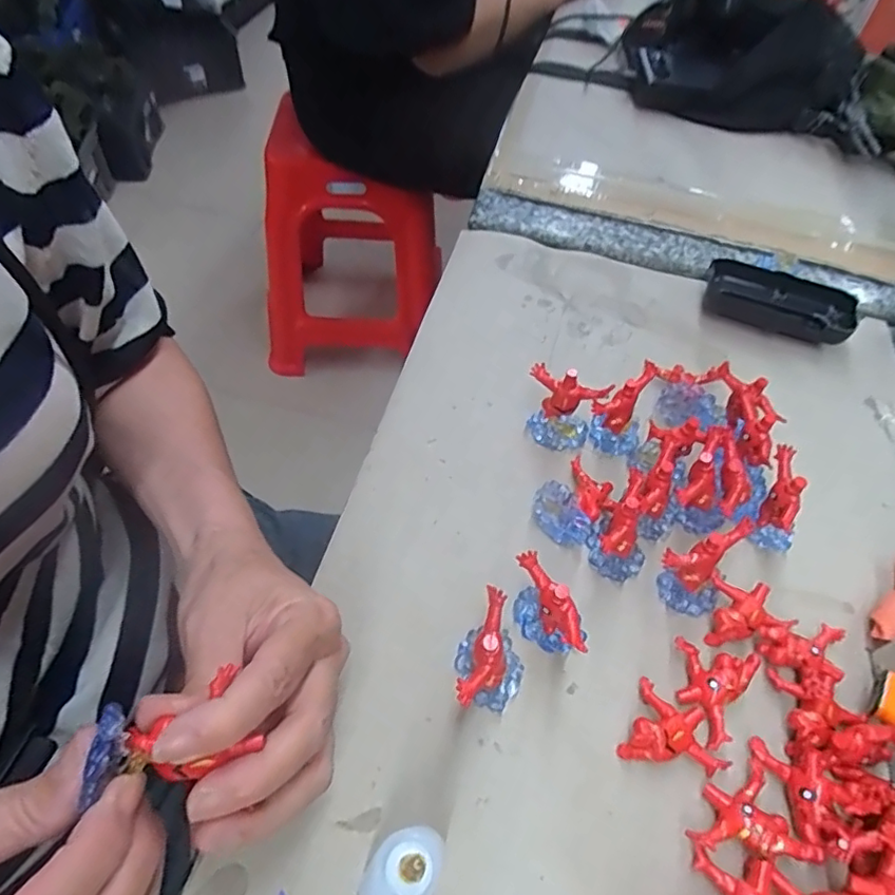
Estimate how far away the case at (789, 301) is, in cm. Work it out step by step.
Edges: (707, 282), (857, 326)
Real size ≈ 12.1 cm
Size in pixels = √((857 - 707)² + (326 - 282)²) = 156 px
Focal length ≈ 600 px
Depth = focal length · real size / size in pixels = 600 · 12.1 / 156 = 46.5 cm
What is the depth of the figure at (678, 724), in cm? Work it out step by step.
Edges: (629, 729), (728, 764)
Real size ≈ 4.9 cm
Size in pixels = √((728 - 629)² + (764 - 729)²) = 105 px
Depth = focal length · real size / size in pixels = 600 · 4.9 / 105 = 28.0 cm
